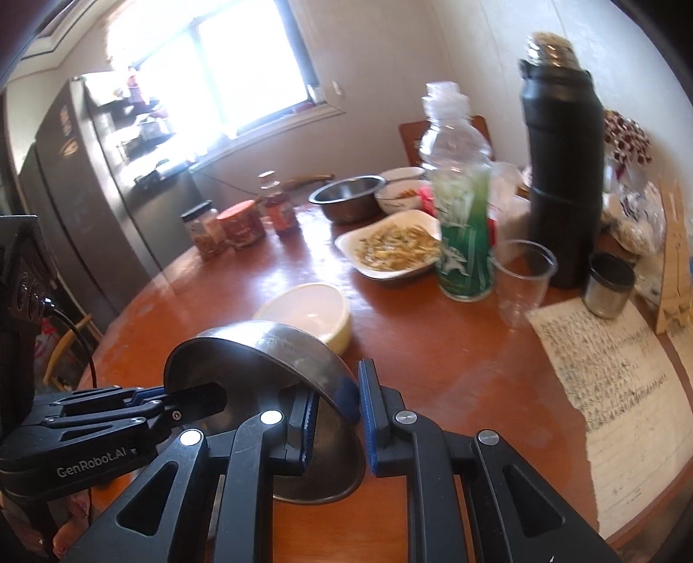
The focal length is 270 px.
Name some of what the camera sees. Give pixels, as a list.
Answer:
- paper sheet (619, 381)

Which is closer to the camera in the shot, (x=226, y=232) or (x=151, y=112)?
(x=226, y=232)

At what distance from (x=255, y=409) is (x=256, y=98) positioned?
1574 millimetres

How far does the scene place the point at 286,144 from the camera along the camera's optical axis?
1.22 metres

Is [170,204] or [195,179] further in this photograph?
[195,179]

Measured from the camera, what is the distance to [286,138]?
120.3 cm

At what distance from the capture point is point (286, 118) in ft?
3.72

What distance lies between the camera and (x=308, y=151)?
1250mm

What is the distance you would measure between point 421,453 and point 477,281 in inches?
9.61

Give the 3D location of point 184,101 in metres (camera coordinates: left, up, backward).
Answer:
(0.929, 1.147, -1.051)

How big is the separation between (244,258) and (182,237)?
0.86 m

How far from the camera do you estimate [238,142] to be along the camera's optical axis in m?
1.21

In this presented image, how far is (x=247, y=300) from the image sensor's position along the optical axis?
1.401 feet

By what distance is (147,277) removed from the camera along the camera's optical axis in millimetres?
931

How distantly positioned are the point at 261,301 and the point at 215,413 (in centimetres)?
28.9

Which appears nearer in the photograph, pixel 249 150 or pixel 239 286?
pixel 239 286

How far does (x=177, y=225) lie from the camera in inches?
44.32

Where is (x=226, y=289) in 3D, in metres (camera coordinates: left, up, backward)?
(0.224, 0.012, -0.482)
